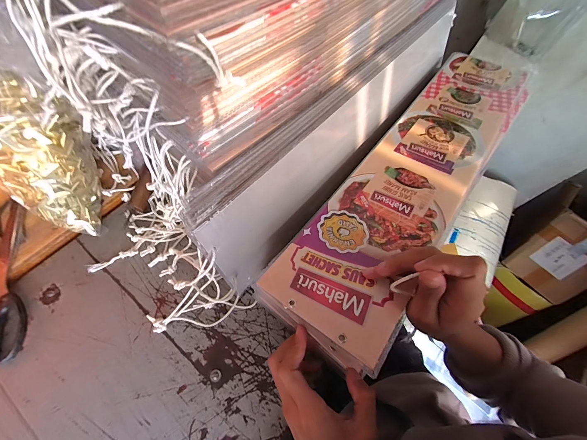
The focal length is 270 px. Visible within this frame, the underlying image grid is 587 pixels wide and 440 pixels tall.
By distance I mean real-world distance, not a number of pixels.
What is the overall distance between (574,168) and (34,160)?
1.135 meters

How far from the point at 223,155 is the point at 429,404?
1.456 feet

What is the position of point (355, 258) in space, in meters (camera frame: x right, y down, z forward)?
(0.063, 0.039, 0.276)

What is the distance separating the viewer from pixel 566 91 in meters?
0.695

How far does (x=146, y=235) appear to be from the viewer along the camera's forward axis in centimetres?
35.3

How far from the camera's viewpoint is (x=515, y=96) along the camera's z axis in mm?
434

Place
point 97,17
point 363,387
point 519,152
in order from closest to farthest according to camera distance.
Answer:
point 97,17 < point 363,387 < point 519,152

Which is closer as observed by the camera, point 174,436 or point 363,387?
point 363,387

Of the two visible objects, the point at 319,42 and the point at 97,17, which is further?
the point at 319,42

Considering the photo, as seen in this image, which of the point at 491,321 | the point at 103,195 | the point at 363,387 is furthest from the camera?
the point at 491,321

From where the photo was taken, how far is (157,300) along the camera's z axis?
1.062 feet

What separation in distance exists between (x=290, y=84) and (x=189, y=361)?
0.314m

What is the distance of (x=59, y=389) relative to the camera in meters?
0.277

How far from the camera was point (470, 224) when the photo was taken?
33.92 inches

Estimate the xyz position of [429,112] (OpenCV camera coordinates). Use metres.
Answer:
(0.209, -0.165, 0.416)

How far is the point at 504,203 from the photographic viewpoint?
871mm

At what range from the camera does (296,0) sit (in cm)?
19.3

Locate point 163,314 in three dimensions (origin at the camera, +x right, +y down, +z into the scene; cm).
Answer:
(-15.2, 11.0, 31.9)

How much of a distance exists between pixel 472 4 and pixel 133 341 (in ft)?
3.822

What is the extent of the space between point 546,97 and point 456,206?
2.461ft

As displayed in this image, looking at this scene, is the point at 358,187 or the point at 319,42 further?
the point at 358,187

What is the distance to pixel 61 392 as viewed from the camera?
0.276 metres

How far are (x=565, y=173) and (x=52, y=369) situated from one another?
3.854 feet
